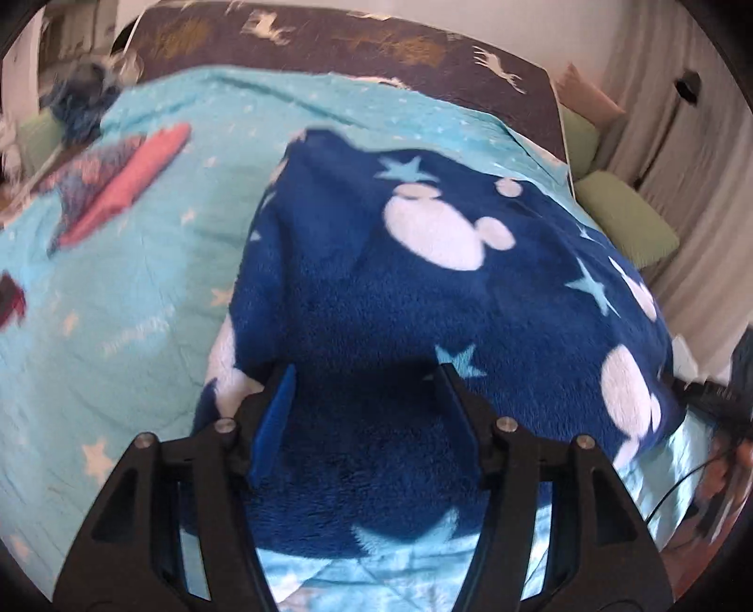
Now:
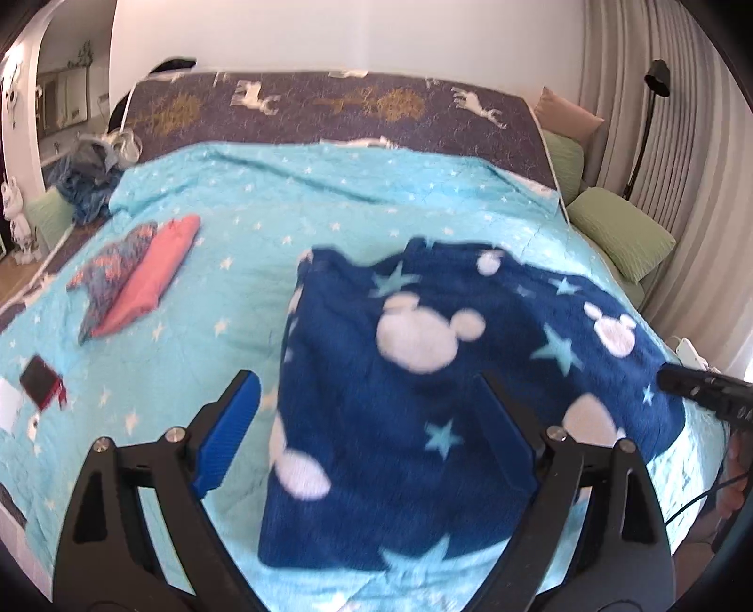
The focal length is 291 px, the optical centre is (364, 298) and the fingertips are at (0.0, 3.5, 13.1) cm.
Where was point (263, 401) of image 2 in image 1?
[221, 298]
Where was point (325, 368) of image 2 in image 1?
[302, 245]
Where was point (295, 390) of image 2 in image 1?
[257, 272]
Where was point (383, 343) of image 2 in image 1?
[393, 223]
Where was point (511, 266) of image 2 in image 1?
[535, 194]
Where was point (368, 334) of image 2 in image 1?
[371, 211]
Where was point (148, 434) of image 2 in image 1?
[91, 337]
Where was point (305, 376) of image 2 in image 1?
[272, 257]
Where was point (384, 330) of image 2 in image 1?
[394, 211]
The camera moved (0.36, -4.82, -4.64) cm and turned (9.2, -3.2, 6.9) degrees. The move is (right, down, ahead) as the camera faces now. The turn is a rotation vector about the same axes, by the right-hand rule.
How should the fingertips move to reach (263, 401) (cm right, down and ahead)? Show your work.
In image 1: (221, 298)
Lens distortion: too large to triangulate
Depth ~ 21.6 cm
Right of the camera ~ -8.2 cm
Down from the camera ~ 8.4 cm
Offset = (right, down, depth) - fingertips = (-8.2, 8.4, 21.6) - (0.0, 3.5, 13.1) = (-8.2, 4.9, 8.5) cm
Between the fingers? no
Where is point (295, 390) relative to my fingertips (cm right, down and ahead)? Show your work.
In image 1: (257, 272)
Lens distortion: too large to triangulate
Depth ~ 17.1 cm
Right of the camera ~ -4.3 cm
Down from the camera ~ 5.7 cm
Offset = (right, down, depth) - fingertips = (-4.3, 5.7, 17.1) - (0.0, 3.5, 13.1) = (-4.3, 2.2, 4.0) cm
Between the fingers? no
